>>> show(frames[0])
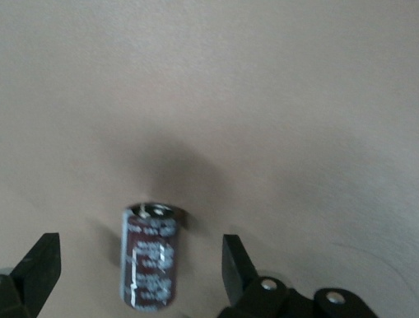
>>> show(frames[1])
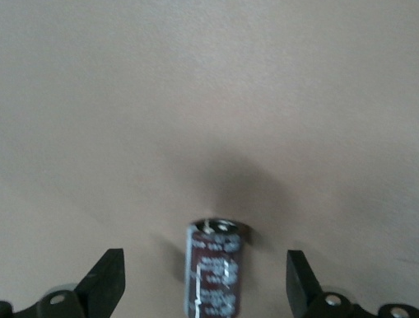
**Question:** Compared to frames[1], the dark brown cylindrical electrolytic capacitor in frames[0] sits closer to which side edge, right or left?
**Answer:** left

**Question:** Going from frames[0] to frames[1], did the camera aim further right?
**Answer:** no

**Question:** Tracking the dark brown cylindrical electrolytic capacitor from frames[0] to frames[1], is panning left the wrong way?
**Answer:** yes

